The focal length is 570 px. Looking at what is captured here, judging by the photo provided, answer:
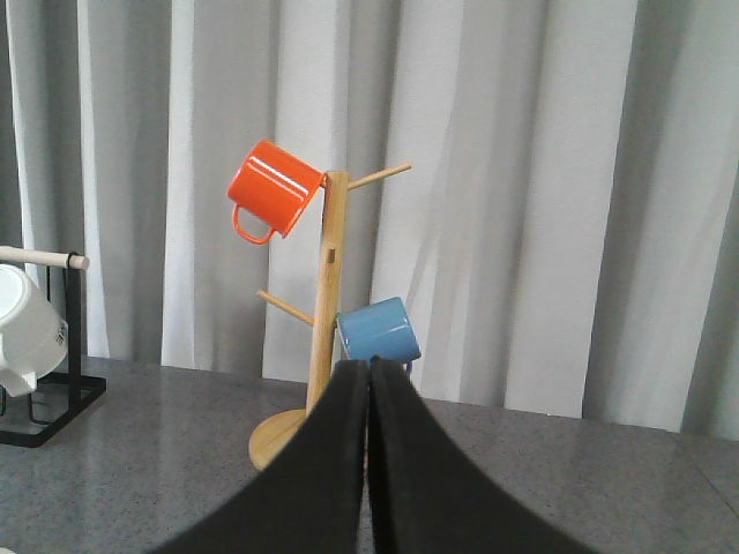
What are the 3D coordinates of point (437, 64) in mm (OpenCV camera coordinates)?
(78, -219, 626)

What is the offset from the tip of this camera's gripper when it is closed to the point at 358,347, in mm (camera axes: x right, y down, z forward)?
(-10, 48, 420)

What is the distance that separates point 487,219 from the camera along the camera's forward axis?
26.54 inches

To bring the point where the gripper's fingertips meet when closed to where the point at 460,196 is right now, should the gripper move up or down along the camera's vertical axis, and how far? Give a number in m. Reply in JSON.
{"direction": "up", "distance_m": 0.109}

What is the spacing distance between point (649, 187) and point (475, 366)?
29.2 centimetres

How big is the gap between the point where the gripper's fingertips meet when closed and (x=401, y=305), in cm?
44.7

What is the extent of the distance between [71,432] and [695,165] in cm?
71.8

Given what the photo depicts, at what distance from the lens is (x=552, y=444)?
649 mm

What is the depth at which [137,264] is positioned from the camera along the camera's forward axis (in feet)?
2.50

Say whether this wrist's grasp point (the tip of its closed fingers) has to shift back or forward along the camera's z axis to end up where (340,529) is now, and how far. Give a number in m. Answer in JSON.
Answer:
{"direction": "back", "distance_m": 0.056}

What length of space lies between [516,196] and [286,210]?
293mm

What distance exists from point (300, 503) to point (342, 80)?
2.106 feet

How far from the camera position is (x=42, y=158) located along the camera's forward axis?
74.1 centimetres

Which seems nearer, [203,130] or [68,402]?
[68,402]

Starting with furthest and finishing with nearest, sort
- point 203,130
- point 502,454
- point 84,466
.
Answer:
point 203,130, point 502,454, point 84,466

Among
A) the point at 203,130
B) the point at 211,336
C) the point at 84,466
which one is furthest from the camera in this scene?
the point at 211,336

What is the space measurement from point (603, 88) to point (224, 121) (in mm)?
431

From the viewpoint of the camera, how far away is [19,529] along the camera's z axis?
0.45 meters

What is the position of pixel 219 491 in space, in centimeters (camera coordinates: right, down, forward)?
(-13.2, 20.7, 52.2)

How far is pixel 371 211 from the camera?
70.2cm

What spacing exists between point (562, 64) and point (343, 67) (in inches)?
9.48

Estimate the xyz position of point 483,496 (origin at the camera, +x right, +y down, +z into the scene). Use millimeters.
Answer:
(14, 27, 66)

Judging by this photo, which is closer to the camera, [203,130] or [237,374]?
[203,130]

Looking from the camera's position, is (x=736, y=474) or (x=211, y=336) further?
(x=211, y=336)

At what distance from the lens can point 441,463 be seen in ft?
0.24

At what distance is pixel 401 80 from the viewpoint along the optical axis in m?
0.64

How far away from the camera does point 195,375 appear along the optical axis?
73.9cm
